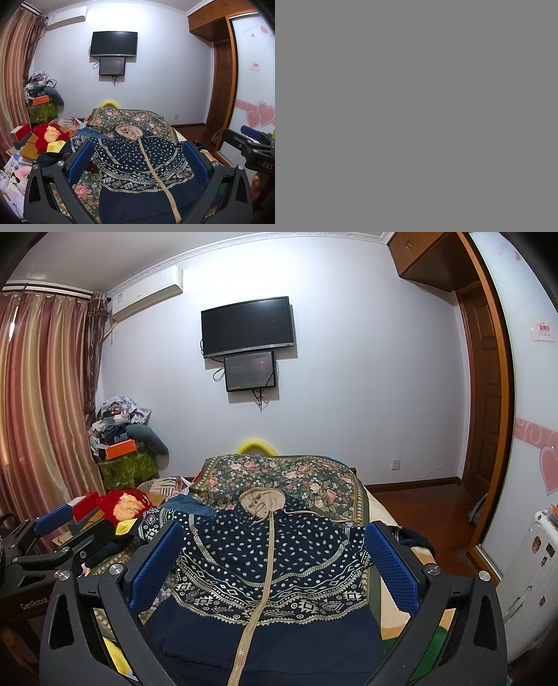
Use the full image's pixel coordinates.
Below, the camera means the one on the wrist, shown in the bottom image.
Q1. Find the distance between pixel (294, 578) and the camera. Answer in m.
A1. Approx. 0.394 m

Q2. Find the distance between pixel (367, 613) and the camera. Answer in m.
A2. Approx. 0.285 m

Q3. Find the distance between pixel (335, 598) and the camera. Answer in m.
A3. Approx. 0.342 m

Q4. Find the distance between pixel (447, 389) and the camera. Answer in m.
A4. Approx. 1.438 m

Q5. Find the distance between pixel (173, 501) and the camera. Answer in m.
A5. Approx. 0.669 m

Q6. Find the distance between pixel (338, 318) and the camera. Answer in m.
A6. Approx. 1.396 m

